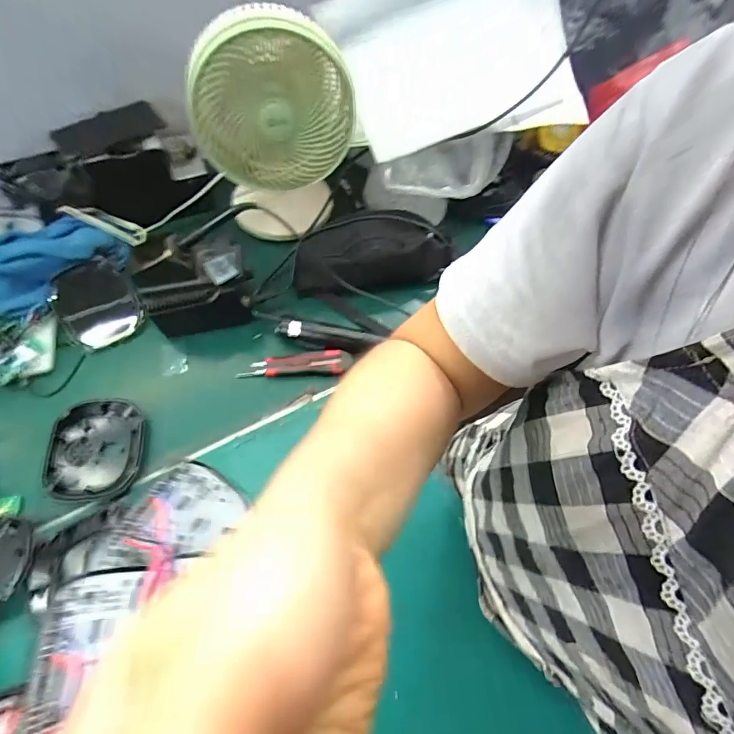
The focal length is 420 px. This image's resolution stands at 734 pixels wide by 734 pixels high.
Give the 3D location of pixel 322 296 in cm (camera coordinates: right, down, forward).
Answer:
(-7.5, -11.9, 70.9)

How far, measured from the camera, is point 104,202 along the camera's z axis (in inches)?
30.52

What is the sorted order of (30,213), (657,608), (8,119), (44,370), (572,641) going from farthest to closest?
(8,119), (30,213), (44,370), (572,641), (657,608)

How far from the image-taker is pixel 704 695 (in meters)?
0.20

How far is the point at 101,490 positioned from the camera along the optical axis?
56.2 cm

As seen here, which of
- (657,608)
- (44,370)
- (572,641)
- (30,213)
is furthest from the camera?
(30,213)

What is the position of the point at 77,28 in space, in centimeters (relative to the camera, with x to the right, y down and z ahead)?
(-45.6, -53.2, 65.8)

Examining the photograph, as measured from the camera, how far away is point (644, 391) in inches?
8.25

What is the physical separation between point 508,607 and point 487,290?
0.35 meters

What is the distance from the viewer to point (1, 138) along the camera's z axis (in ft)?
2.92

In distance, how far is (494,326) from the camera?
0.25m

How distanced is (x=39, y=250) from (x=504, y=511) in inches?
30.30

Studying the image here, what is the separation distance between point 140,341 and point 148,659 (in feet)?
2.20

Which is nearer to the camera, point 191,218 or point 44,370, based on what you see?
point 44,370

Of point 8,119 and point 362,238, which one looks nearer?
point 362,238

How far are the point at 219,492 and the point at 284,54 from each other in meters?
0.56

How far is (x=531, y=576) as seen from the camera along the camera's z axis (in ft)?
1.11

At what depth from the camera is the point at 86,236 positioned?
71.3cm

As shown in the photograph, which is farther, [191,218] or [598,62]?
[598,62]

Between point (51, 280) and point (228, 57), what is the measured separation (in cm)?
44.0

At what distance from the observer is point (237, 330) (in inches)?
27.61

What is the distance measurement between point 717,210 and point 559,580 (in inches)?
9.84

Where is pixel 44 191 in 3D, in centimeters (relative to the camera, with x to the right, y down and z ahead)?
(-56.7, -30.8, 73.7)
